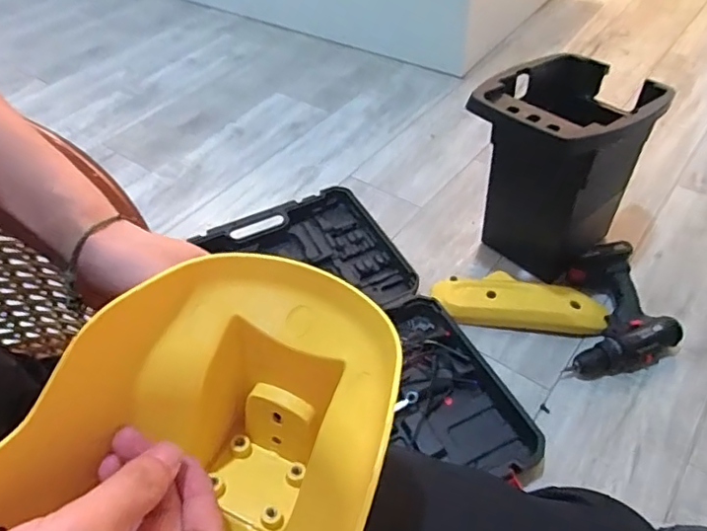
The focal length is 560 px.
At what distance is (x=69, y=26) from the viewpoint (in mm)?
1925

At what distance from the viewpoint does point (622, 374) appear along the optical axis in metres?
0.892

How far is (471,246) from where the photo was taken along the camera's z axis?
1110 millimetres

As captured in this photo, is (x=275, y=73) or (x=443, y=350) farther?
(x=275, y=73)

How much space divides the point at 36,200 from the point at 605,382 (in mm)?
848

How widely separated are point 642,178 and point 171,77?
1.289 meters

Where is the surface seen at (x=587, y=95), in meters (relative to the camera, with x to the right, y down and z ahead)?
(0.408, -0.297, 0.972)

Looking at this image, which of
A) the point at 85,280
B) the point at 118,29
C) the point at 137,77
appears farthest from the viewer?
the point at 118,29

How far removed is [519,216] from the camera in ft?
3.267

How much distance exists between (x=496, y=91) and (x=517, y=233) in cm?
28.1

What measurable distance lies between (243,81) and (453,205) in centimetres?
74.8

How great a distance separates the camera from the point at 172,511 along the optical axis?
0.253 meters

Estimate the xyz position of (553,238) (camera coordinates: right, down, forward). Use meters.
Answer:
(0.356, -0.048, 0.989)

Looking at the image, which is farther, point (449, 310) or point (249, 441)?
point (449, 310)

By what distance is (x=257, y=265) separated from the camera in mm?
275

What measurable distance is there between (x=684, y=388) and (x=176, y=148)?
1207mm

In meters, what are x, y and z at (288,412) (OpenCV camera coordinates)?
(-0.034, 0.076, 0.287)

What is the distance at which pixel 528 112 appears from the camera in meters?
0.838

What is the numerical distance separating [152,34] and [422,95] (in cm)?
92.7

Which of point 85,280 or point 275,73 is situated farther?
point 275,73

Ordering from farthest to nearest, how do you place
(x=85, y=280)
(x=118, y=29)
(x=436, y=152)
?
(x=118, y=29) > (x=436, y=152) > (x=85, y=280)

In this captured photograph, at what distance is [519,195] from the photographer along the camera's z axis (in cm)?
94.7

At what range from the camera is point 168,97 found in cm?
157.1
